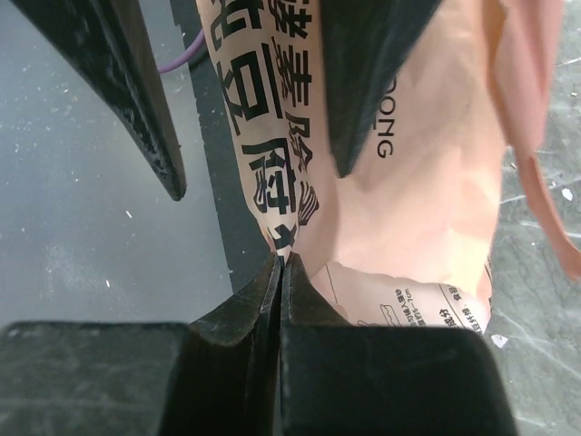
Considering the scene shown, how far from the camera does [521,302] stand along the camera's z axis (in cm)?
23.7

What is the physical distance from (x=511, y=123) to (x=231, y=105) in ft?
0.330

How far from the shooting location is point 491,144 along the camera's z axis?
13.4cm

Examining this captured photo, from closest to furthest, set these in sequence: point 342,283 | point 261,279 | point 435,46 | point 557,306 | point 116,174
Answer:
point 261,279 → point 435,46 → point 342,283 → point 557,306 → point 116,174

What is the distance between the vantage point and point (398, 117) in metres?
0.142

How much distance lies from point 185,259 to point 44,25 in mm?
266

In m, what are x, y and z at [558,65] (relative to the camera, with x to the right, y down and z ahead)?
(0.173, -0.099, 0.233)

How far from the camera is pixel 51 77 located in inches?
14.75

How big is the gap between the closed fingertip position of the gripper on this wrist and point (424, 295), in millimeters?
64

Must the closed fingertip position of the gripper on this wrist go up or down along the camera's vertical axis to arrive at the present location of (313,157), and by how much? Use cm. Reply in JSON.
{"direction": "up", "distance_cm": 4.2}

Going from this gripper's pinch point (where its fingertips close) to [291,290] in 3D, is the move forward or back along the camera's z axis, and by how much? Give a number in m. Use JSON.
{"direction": "back", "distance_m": 0.050}

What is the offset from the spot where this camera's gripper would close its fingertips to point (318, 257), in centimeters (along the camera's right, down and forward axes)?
(1.4, -0.1, 0.1)

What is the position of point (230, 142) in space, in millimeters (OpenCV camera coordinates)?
(-57, -63, 304)

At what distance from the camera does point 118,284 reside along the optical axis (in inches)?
13.38

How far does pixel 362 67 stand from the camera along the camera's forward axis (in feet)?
0.318

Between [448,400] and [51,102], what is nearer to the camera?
[448,400]

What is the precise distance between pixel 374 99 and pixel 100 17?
2.70 inches

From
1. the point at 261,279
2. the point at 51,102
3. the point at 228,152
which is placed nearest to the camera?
the point at 261,279

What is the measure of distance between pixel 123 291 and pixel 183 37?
0.795 feet

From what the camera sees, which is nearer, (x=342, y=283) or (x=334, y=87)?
(x=334, y=87)

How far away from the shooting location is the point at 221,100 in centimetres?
30.7

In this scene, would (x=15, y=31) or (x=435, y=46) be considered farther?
(x=15, y=31)

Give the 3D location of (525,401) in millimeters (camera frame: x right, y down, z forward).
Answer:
(152, 123, 235)

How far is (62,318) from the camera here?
364 mm

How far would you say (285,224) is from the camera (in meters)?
0.123

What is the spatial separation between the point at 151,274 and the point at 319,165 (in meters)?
0.243

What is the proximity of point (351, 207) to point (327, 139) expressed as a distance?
1.18 inches
